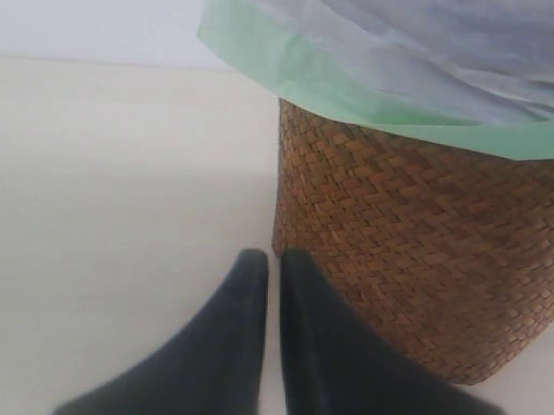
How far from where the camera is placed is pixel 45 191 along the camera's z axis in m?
0.440

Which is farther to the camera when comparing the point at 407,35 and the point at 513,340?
the point at 513,340

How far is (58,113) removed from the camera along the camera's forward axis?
0.542 metres

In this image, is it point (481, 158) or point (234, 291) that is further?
point (481, 158)

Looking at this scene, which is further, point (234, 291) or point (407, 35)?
point (407, 35)

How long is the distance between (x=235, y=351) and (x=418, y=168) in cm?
17.1

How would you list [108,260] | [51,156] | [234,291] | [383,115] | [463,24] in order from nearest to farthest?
[234,291] < [463,24] < [383,115] < [108,260] < [51,156]

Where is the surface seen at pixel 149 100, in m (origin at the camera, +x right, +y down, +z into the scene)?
(-0.141, -0.118, 0.577)

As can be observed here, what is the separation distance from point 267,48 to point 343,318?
6.26 inches

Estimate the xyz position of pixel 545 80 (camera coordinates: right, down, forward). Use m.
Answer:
(0.089, -0.042, 0.172)

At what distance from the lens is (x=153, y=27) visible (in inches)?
23.89

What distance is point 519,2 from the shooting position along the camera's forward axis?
0.156 metres

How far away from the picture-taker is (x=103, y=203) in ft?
1.414

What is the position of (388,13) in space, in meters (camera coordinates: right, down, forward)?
(0.038, -0.066, 0.174)

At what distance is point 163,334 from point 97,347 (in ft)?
0.127

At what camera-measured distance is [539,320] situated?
0.292 meters

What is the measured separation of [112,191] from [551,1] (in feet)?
1.206

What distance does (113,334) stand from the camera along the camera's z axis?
0.333 metres

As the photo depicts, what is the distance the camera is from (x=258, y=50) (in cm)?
22.8

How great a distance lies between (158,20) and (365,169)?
445 mm

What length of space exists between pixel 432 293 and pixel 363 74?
131 mm

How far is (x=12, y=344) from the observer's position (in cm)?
32.4

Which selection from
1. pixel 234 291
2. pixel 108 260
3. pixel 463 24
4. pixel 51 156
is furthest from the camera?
pixel 51 156
